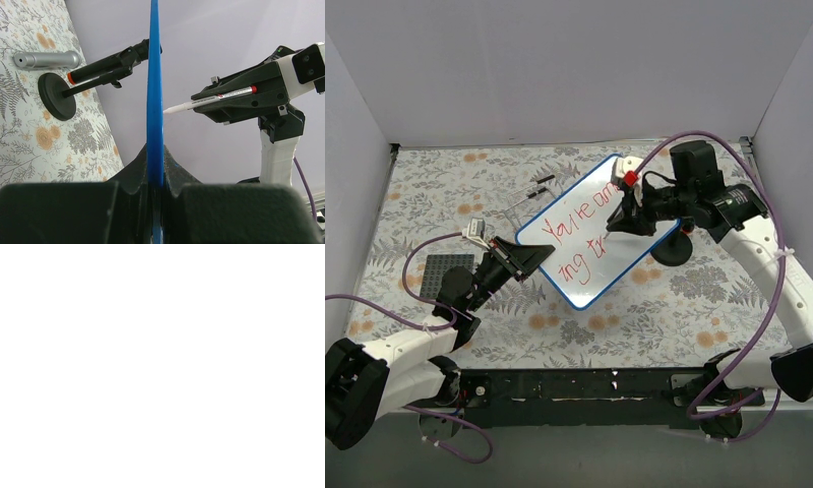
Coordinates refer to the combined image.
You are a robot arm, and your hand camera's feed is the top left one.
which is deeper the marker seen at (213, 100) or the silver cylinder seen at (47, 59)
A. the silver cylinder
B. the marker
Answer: A. the silver cylinder
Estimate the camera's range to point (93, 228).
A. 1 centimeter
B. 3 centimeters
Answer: B. 3 centimeters
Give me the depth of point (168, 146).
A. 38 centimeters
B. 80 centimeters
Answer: B. 80 centimeters
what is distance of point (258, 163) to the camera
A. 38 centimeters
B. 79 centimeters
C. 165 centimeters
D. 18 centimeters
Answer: B. 79 centimeters
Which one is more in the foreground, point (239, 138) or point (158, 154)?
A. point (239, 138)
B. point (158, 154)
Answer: B. point (158, 154)
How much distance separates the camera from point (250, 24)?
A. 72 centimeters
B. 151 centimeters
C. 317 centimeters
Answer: A. 72 centimeters
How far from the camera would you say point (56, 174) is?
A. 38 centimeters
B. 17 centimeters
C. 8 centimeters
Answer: A. 38 centimeters
